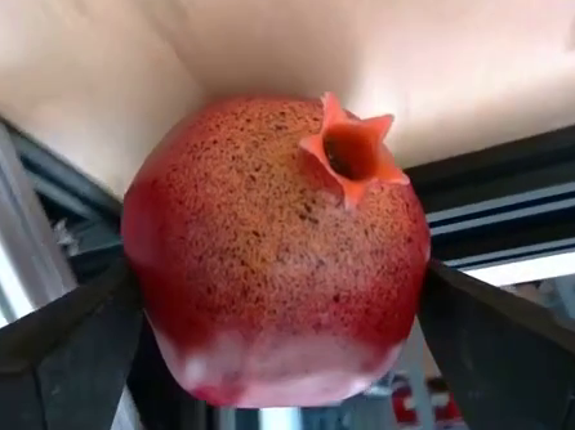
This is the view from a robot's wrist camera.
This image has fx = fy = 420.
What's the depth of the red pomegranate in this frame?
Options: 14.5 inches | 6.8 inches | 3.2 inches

3.2 inches

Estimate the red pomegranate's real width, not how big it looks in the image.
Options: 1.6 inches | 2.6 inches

2.6 inches

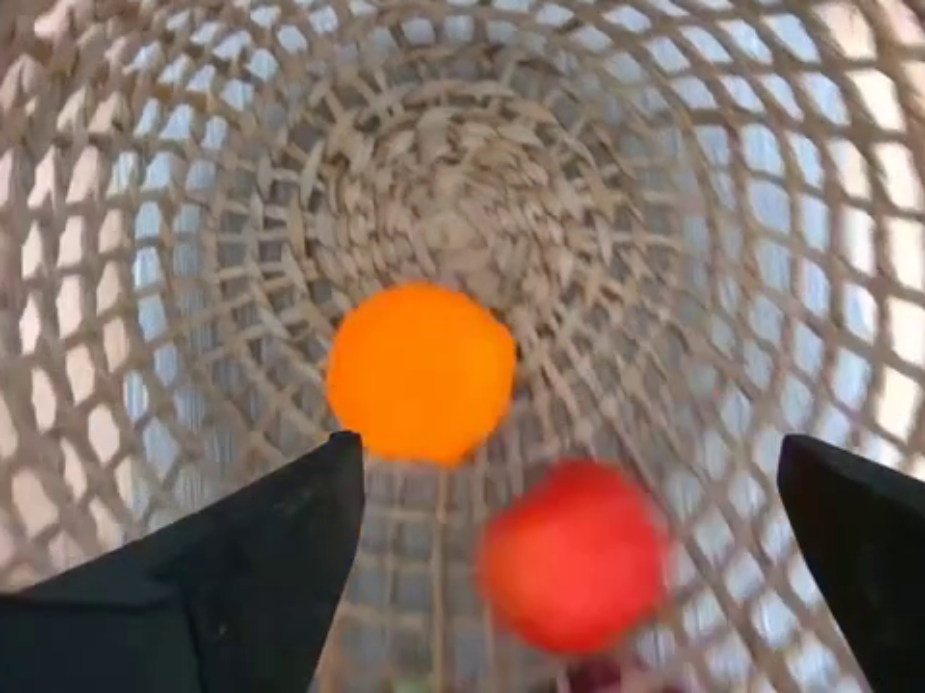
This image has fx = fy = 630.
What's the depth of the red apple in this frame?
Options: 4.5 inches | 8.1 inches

8.1 inches

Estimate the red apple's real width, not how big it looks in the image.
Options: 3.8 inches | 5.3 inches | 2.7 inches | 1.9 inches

2.7 inches

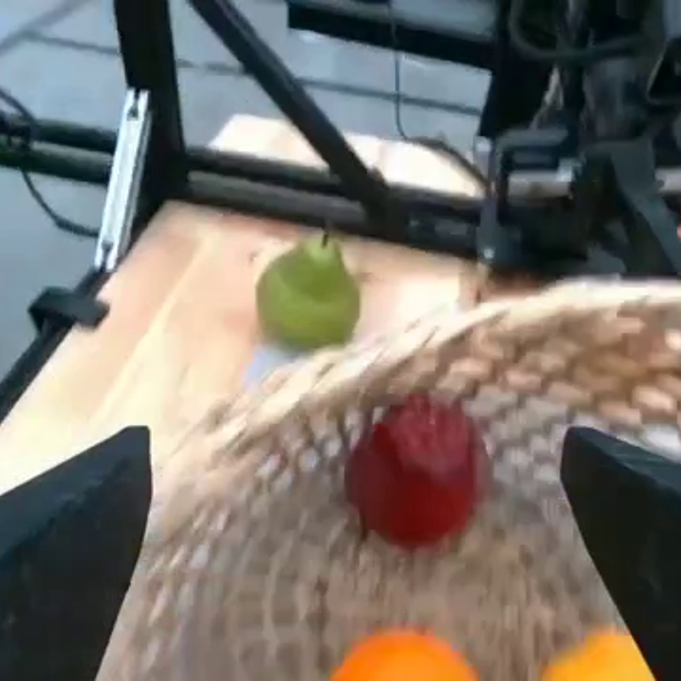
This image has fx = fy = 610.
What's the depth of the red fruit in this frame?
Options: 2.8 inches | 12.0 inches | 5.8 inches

12.0 inches

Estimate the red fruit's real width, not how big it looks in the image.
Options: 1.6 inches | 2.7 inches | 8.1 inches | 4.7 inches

2.7 inches

